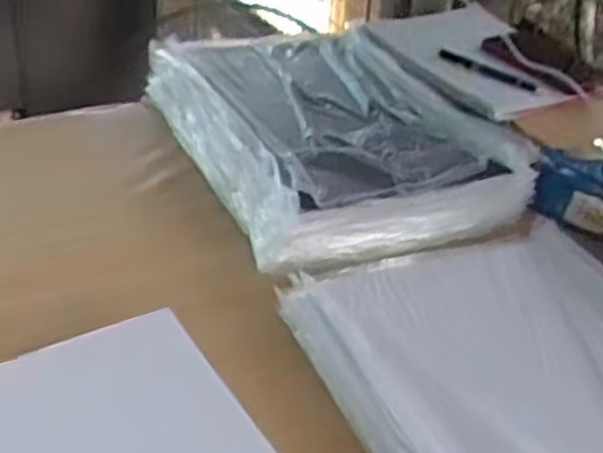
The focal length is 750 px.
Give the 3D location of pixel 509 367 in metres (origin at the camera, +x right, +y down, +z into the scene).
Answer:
(0.175, 0.119, 0.642)

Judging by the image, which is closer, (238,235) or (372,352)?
(372,352)

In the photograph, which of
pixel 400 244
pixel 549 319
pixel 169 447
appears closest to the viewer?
pixel 169 447

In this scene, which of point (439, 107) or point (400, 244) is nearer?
point (400, 244)

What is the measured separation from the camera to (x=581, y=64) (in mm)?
1073

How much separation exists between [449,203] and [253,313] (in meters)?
0.249

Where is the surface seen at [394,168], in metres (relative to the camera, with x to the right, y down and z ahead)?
(0.101, -0.063, 0.819)

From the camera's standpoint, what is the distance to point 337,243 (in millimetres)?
766

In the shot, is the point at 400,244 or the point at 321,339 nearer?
the point at 321,339

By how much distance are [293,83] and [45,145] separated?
32.4 cm

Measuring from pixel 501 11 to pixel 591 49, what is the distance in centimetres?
22.1

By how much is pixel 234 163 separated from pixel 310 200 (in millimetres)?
125

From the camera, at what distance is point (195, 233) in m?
0.836

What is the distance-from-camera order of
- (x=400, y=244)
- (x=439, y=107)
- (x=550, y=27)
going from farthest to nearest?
(x=550, y=27), (x=439, y=107), (x=400, y=244)

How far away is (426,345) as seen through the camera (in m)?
0.651

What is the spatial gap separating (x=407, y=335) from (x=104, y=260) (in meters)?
0.349

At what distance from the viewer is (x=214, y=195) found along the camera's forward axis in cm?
87.6

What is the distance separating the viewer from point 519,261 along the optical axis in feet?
2.532

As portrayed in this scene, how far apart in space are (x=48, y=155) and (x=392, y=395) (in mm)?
538

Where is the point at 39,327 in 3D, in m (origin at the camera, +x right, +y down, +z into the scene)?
(-0.264, 0.101, 0.748)

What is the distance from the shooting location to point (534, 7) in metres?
1.160

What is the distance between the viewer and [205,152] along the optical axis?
2.932 feet

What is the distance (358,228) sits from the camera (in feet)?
2.537
